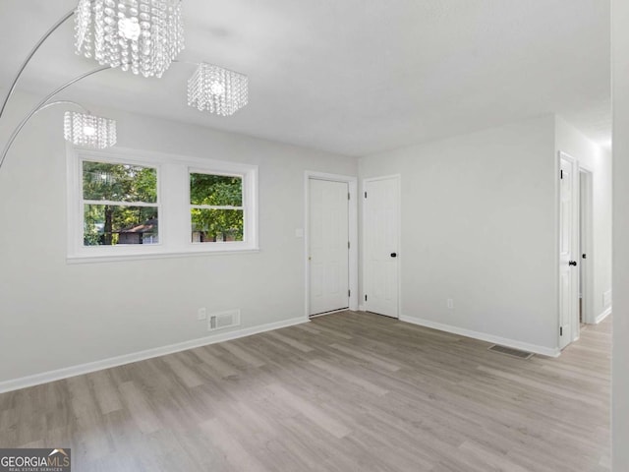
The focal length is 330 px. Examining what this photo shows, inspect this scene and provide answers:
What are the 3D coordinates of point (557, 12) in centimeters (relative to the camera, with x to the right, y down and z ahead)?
(133, -122, 182)

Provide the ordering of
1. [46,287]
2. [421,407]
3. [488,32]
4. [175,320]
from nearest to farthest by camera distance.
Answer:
[488,32] < [421,407] < [46,287] < [175,320]

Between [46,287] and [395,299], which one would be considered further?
[395,299]

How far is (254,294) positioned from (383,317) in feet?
6.68

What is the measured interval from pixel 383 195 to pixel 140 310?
3618 mm

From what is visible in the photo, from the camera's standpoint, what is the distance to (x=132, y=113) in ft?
11.0

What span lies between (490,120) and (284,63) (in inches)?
96.8

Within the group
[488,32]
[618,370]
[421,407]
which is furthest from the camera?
[421,407]

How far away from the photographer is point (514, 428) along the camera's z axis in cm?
221

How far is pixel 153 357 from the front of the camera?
11.4 ft

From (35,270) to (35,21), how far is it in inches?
79.3

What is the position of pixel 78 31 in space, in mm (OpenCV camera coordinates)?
(-885, -763, 1242)

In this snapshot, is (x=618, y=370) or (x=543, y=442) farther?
(x=543, y=442)

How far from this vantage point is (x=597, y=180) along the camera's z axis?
4637 millimetres

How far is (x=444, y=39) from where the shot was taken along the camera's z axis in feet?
6.84

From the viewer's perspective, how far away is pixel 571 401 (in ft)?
8.32

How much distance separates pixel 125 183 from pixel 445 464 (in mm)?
3621

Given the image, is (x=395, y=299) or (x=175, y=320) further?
(x=395, y=299)

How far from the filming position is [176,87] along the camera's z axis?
9.03 feet

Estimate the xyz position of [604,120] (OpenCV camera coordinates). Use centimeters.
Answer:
(311, -124, 355)

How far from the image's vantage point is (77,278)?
3.09 metres

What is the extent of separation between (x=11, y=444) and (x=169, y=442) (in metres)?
0.98

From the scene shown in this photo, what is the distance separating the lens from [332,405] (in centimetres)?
251
